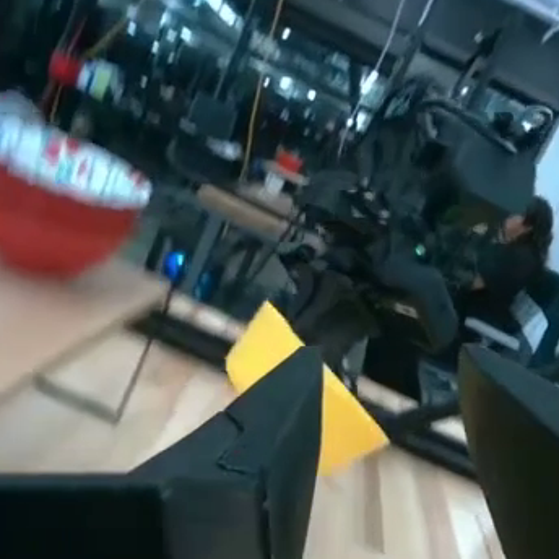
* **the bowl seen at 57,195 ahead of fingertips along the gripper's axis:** 23 cm.
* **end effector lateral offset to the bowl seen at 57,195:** 19 cm left.
